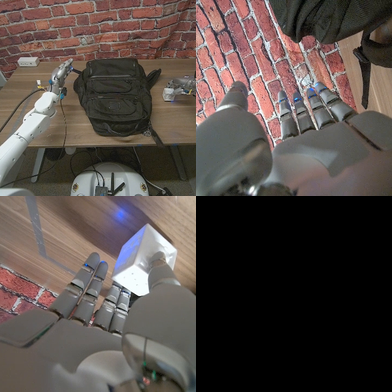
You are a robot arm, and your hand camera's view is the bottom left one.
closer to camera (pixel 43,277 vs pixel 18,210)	pixel 18,210
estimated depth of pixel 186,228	0.128 meters
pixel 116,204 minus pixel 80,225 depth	-0.050 meters
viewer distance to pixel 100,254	0.228 meters
